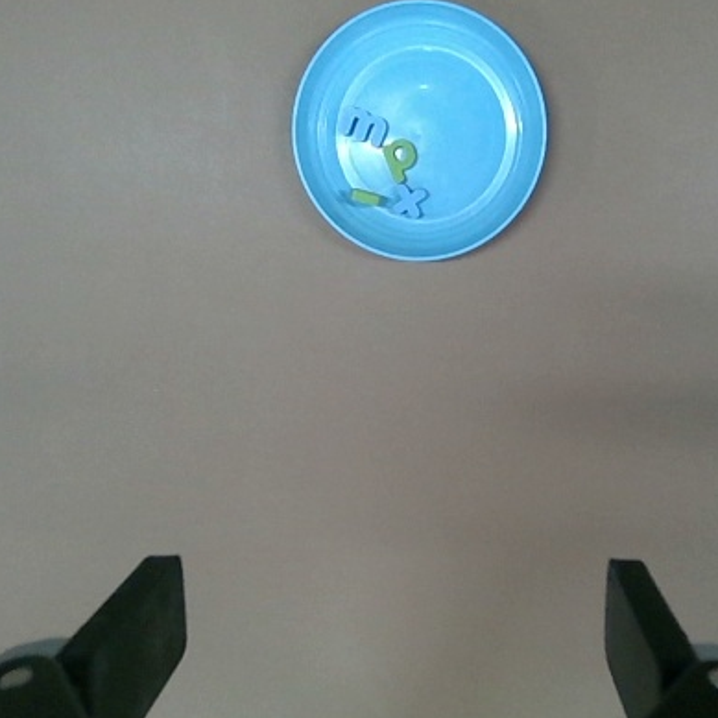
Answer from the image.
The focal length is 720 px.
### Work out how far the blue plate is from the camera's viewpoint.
Roughly 572mm from the viewpoint.

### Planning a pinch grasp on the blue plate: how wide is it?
Best guess: 197mm.

